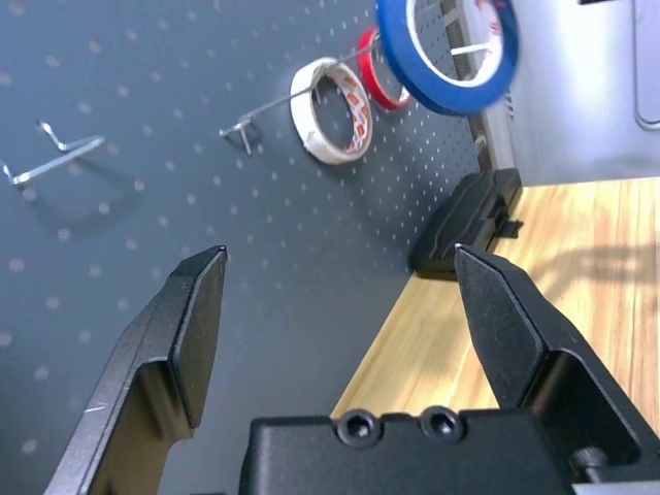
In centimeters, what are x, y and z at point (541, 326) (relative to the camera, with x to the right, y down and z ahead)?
(4.5, 1.6, 8.5)

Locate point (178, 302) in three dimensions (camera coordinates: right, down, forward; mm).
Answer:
(-34, 12, 93)

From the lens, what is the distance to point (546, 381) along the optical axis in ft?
0.278

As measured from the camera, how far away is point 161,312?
8.9cm

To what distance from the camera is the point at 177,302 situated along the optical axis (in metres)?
0.093

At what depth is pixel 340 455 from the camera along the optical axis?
0.055 m

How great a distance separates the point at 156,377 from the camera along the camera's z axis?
0.261 feet

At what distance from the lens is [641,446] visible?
0.064m

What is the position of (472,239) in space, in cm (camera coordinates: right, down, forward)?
(15.9, -1.0, 44.7)

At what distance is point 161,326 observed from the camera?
86mm

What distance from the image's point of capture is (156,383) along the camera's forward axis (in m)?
0.080

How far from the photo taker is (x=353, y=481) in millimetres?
52
